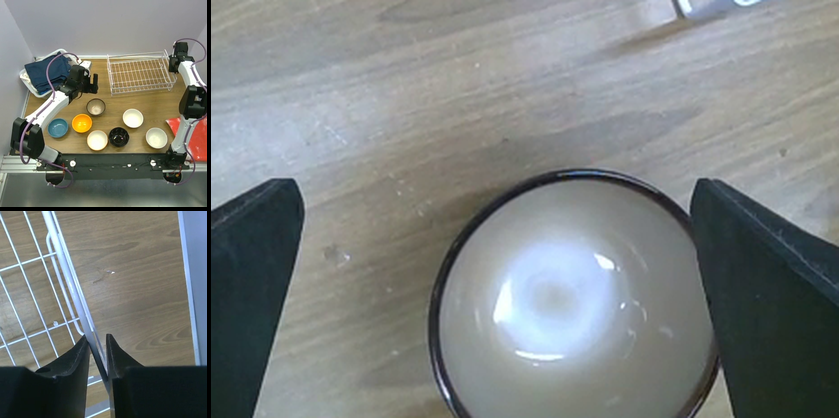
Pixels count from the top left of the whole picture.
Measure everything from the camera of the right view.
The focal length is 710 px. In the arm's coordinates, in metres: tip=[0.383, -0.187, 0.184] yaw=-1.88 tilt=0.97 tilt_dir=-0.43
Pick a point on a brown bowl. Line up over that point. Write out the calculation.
Brown bowl: at (564, 327)
Going straight down, the gripper lands at: (442, 181)
Offset right in the picture ~ 0.054 m
Offset up in the picture ~ -0.065 m
Picture right, in the arm's axes = (cos(yaw), sin(yaw)) = (cos(-1.88), sin(-1.88)) = (-0.304, -0.953)
Picture up, in the arm's axes = (-sin(yaw), cos(yaw)) = (0.953, -0.304)
Move = offset right * picture right + offset up * picture up = 0.054 * (-0.304, -0.953) + (-0.065) * (0.953, -0.304) = (-0.078, -0.032) m
Goal = tip + move = (0.383, -0.187) + (-0.078, -0.032) = (0.305, -0.219) m
Length of the move = sqrt((-0.078)**2 + (-0.032)**2) = 0.084 m
Lined up before the move (within 0.02 m)? 0.084 >= 0.02, so no
